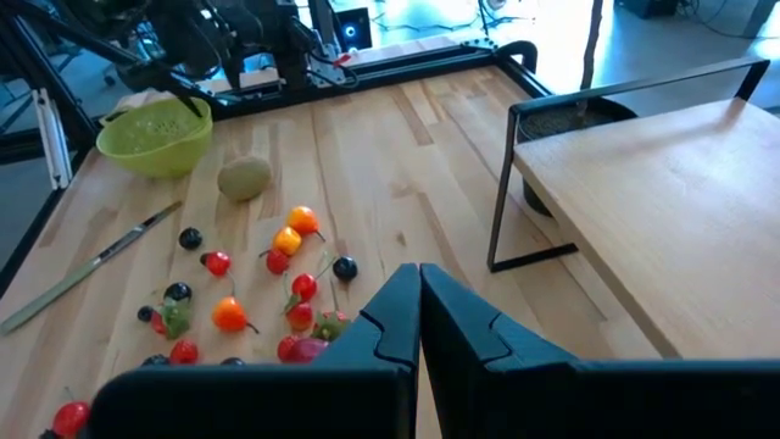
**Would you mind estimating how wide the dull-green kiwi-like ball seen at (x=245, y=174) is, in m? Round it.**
About 0.07 m.

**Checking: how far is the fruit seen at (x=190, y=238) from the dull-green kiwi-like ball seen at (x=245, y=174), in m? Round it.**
About 0.10 m apart.

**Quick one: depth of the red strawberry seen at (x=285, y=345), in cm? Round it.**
The depth is 34 cm.

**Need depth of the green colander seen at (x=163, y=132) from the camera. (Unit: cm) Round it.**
It's 59 cm away.

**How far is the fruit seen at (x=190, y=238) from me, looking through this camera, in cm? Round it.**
The fruit seen at (x=190, y=238) sits about 45 cm away.

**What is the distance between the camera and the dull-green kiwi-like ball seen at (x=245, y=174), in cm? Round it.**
Somewhere near 50 cm.

